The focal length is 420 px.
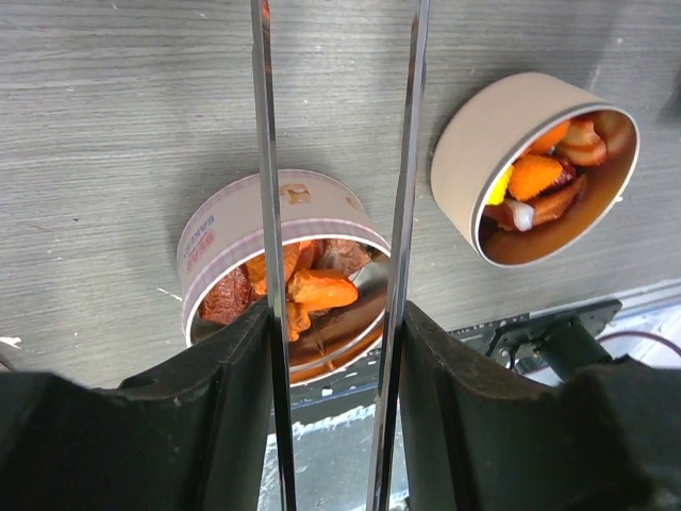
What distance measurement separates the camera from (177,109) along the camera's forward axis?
0.690 feet

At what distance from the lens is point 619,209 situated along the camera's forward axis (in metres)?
0.412

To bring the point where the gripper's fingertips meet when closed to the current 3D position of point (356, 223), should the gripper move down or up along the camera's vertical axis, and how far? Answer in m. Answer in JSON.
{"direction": "up", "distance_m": 0.036}

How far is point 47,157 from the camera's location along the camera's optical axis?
204 millimetres

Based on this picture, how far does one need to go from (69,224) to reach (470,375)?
0.769ft

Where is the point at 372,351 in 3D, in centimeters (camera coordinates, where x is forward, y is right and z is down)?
(42.5, 3.2, 9.6)

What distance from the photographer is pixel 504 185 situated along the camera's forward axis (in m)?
0.278

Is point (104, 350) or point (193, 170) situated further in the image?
point (104, 350)

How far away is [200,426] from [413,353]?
0.057m

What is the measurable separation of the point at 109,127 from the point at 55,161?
32mm

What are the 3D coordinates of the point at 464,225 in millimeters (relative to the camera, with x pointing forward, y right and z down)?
(262, 77, -20)

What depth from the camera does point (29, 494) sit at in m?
0.035

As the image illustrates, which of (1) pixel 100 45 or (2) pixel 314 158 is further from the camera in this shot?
(2) pixel 314 158

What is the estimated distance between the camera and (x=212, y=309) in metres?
0.269

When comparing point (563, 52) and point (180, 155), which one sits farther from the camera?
point (563, 52)

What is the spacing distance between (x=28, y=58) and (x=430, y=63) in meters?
0.199

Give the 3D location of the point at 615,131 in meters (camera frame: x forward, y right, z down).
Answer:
(0.262, 0.174, -0.080)

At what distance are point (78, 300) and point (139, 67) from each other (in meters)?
0.155

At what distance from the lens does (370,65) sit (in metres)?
0.231

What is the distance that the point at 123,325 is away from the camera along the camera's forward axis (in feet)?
0.951

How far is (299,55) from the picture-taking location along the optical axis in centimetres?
21.4

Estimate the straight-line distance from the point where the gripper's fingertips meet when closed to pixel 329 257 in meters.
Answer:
0.140

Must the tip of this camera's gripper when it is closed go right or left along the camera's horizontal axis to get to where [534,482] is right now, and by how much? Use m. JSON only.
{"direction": "right", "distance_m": 0.025}

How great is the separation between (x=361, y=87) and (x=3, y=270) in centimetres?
22.8

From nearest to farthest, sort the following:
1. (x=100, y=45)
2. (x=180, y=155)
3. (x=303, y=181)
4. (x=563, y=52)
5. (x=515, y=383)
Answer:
(x=515, y=383)
(x=100, y=45)
(x=180, y=155)
(x=303, y=181)
(x=563, y=52)

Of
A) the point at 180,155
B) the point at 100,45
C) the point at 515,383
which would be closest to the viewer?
the point at 515,383

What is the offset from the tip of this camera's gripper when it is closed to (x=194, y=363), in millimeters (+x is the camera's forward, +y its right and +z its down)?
(-63, -28, 5)
